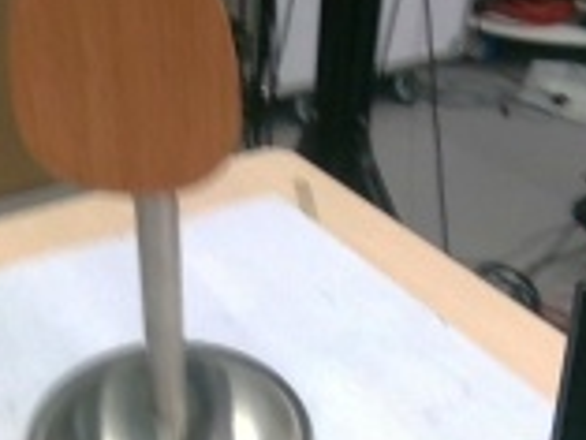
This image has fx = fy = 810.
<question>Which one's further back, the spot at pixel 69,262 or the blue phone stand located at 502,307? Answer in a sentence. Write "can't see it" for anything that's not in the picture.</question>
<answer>can't see it</answer>
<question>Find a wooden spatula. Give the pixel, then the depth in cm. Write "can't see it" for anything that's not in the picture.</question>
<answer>125,13, 24 centimetres</answer>
